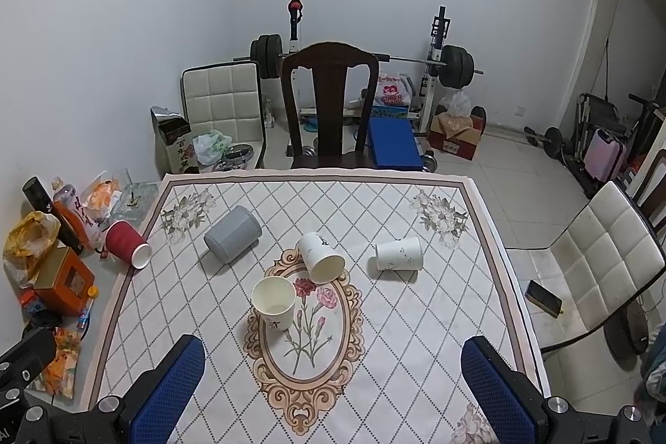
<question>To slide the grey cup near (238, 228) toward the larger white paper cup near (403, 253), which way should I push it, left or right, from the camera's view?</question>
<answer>Right.</answer>
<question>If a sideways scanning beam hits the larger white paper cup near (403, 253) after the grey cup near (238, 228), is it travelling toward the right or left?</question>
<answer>Right.</answer>
